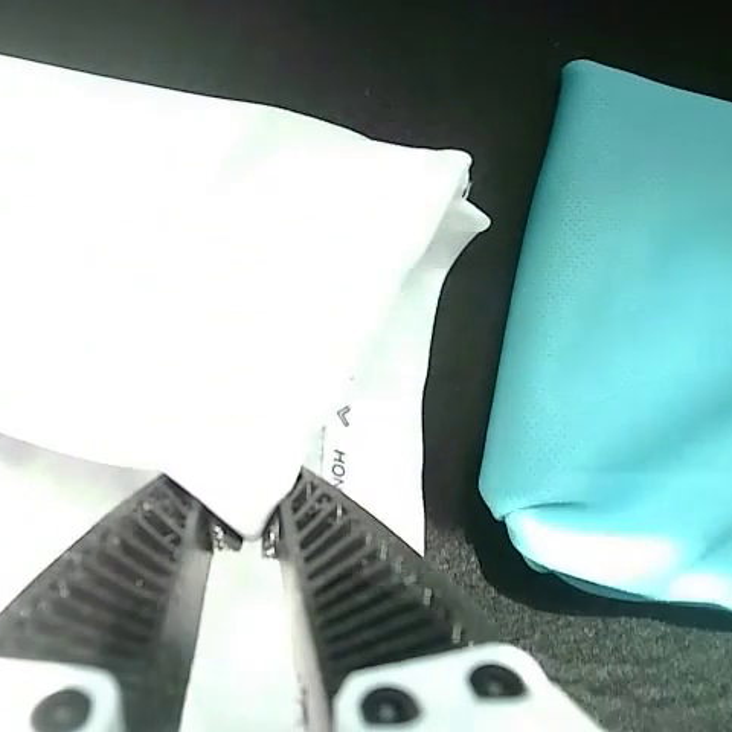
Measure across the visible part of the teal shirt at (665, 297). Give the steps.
Real size: about 14.0 cm
Opposite edges: (614, 595), (701, 96)
Size in the image = sqrt((701 - 614)^2 + (595 - 96)^2) = 507 px
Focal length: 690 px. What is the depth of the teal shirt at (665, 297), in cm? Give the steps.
Distance = focal length * real size / size in the image = 690 * 14.0 / 507 = 19.1 cm
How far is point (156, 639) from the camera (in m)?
0.088
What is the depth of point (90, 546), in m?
0.103
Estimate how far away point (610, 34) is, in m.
0.208
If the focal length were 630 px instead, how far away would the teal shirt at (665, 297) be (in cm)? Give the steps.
Distance = focal length * real size / size in the image = 630 * 14.0 / 507 = 17.4 cm
